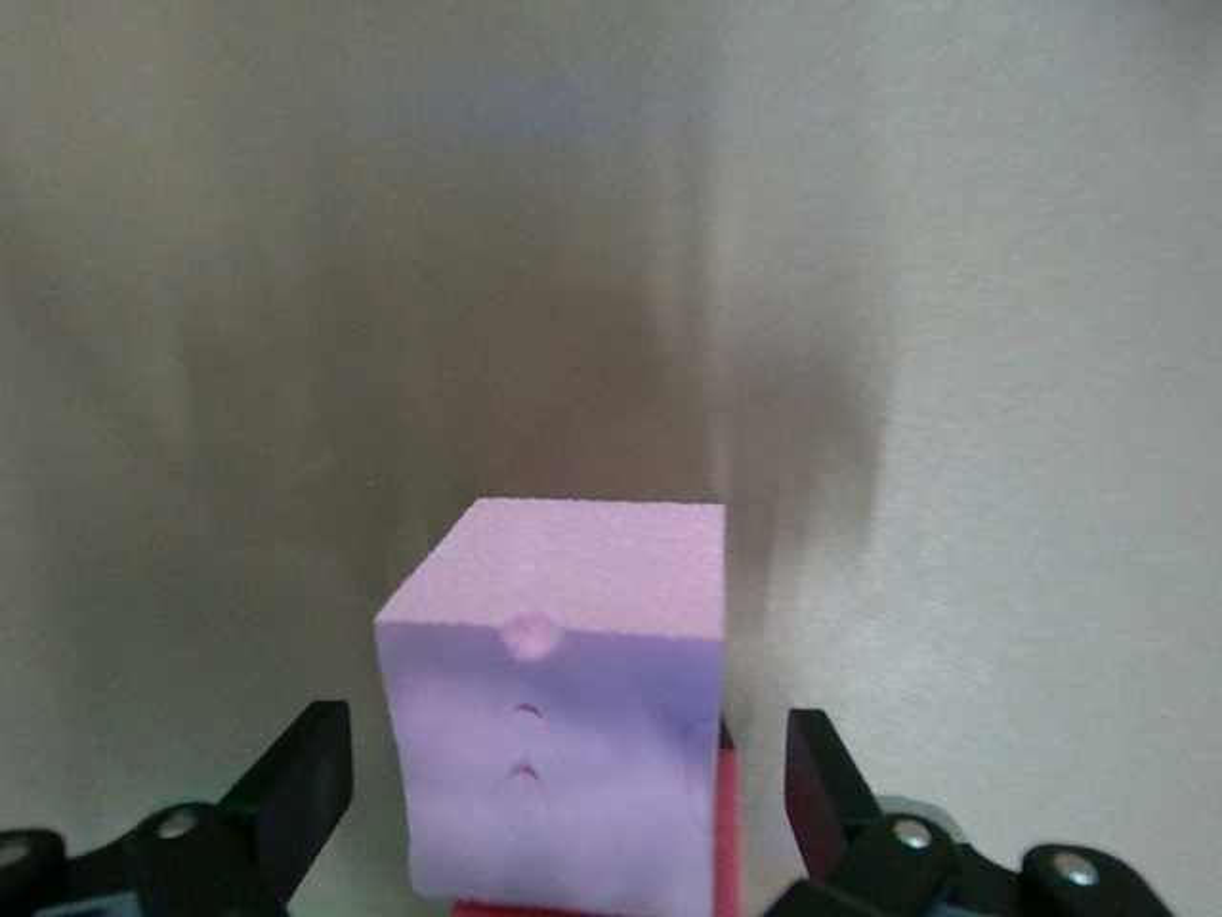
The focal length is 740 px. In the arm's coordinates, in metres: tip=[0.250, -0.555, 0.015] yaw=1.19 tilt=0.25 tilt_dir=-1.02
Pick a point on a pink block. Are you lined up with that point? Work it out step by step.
Pink block: at (556, 767)
Spot straight below the gripper: (570, 746)
Offset right in the image ≈ 0.005 m
Offset up in the image ≈ 0.020 m (measured parallel to the ground, though from here the point appears below the landing spot)
Image right, in the arm's axes = (cos(yaw), sin(yaw)) = (cos(1.19), sin(1.19)) = (0.372, 0.928)
Image up, in the arm's axes = (-sin(yaw), cos(yaw)) = (-0.928, 0.372)
Move = offset right × image right + offset up × image up = 0.005 × (0.372, 0.928) + 0.020 × (-0.928, 0.372) = (-0.017, 0.012) m
New position = tip + move = (0.250, -0.555) + (-0.017, 0.012) = (0.233, -0.543) m
Length of the move = √((-0.017)² + 0.012²) = 0.021 m
Lined up (within 0.02 m)? 0.021 ≥ 0.02, so no
